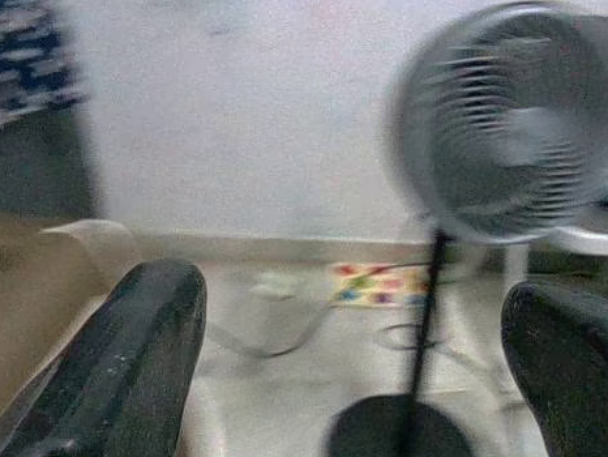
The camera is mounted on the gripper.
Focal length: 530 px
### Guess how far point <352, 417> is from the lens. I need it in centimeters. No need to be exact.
100

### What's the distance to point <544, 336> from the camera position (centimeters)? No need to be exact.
9

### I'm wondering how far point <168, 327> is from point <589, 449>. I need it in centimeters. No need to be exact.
6

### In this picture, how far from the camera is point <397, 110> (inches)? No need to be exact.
23

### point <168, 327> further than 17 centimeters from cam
No

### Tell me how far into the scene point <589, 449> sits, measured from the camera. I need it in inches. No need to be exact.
3

